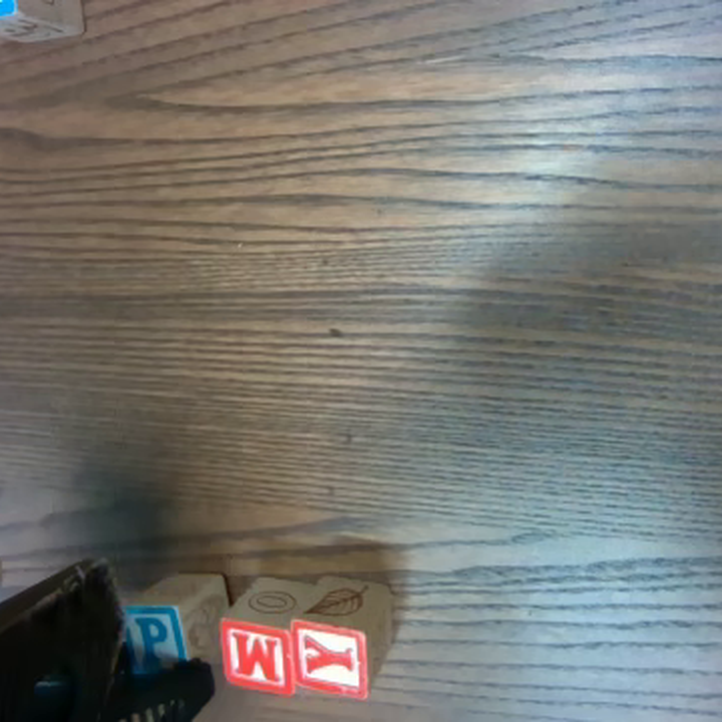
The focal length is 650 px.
Q: What horizontal-and-vertical displacement aligns the gripper with the blue block at (x=157, y=640)? Answer in millimeters. A rough figure will do.
A: 109mm left and 139mm down.
Q: How far ahead of the fingertips, along the gripper's axis, is the blue block at (x=157, y=640)? Answer in millimeters. A rough figure will do.
A: Estimated 115mm.
